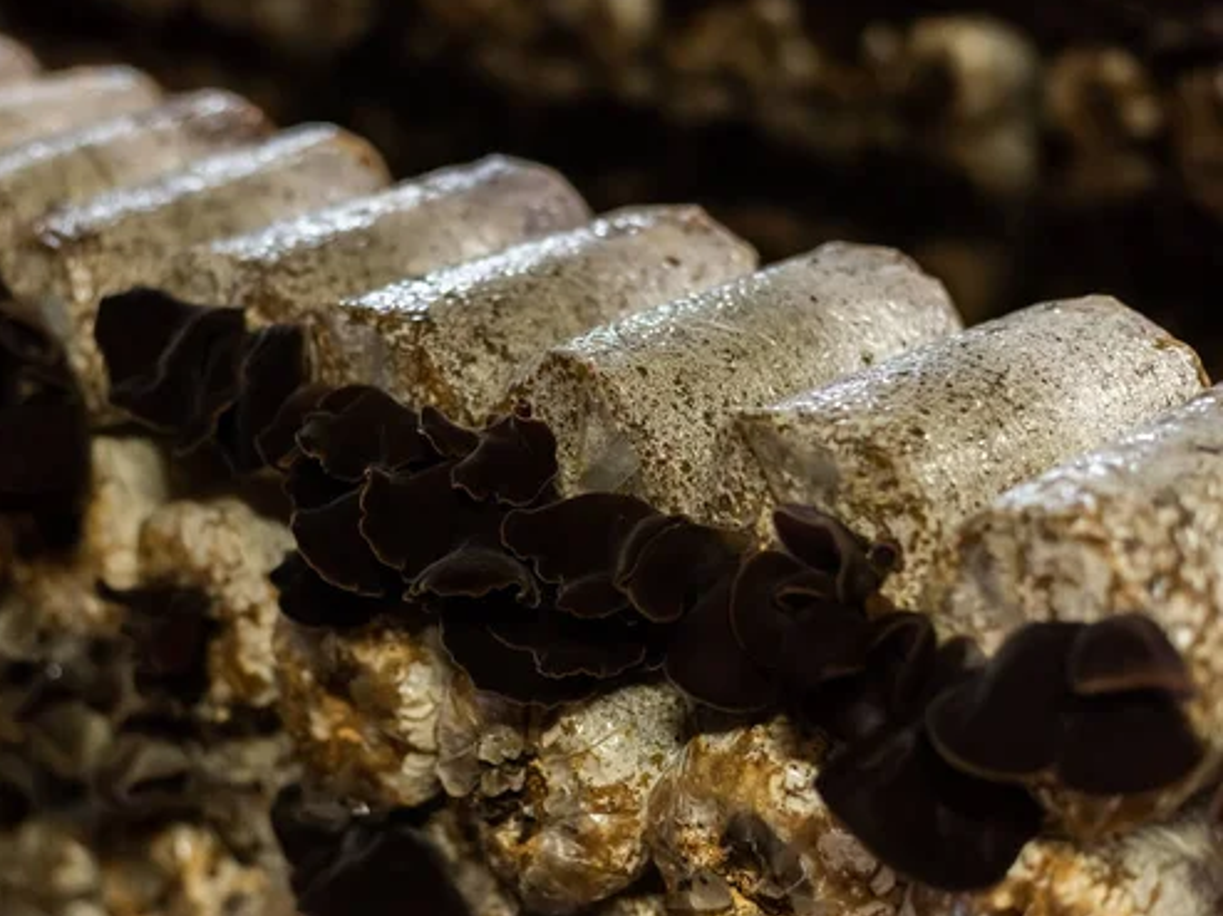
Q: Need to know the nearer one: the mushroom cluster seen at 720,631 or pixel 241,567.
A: Looks like the mushroom cluster seen at 720,631.
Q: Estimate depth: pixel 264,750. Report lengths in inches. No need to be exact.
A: I'd say 49 inches.
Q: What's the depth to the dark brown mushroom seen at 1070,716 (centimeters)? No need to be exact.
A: It's 86 centimeters away.
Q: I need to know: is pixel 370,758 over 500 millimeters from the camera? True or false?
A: true
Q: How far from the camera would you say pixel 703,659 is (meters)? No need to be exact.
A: I'd say 0.95 meters.
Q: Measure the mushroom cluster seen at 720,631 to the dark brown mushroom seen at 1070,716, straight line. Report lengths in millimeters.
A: Roughly 133 millimeters.
